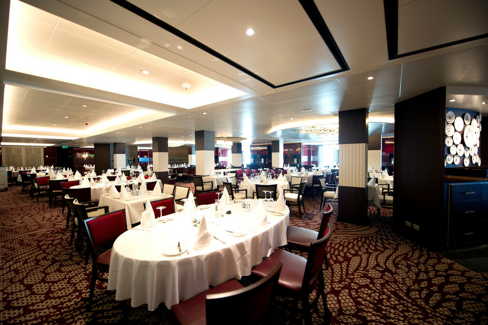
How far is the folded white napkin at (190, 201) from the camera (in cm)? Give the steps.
Edges: (191, 190), (189, 213)
Actual size ≈ 29.3 cm
Size in pixels = √((191 - 189)² + (213 - 190)²) = 23 px
Focal length ≈ 190 px
Depth = focal length · actual size / size in pixels = 190 · 29.3 / 23 = 242.0 cm
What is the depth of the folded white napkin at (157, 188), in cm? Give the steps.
Edges: (157, 179), (157, 194)
Actual size ≈ 30.2 cm
Size in pixels = 194 - 179 = 15 px
Depth = focal length · actual size / size in pixels = 190 · 30.2 / 15 = 382.5 cm
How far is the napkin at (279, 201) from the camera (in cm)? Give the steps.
Edges: (280, 192), (280, 211)
Actual size ≈ 25.1 cm
Size in pixels = 211 - 192 = 19 px
Depth = focal length · actual size / size in pixels = 190 · 25.1 / 19 = 251.0 cm
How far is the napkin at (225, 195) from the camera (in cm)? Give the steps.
Edges: (224, 187), (224, 205)
Actual size ≈ 26.4 cm
Size in pixels = 205 - 187 = 18 px
Depth = focal length · actual size / size in pixels = 190 · 26.4 / 18 = 278.7 cm
